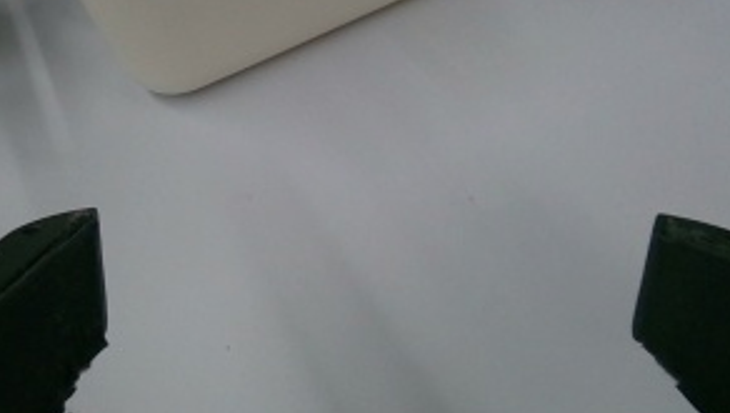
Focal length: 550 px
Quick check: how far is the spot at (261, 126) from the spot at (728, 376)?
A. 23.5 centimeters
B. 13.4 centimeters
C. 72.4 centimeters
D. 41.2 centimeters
A
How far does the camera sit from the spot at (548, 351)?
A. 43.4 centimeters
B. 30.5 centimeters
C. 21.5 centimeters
C
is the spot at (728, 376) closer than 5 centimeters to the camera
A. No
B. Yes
A
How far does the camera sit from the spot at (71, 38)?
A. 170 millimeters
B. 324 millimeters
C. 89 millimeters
B
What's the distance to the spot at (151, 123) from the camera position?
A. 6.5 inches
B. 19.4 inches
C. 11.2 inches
C
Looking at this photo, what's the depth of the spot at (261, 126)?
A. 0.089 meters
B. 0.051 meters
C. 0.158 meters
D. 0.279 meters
D
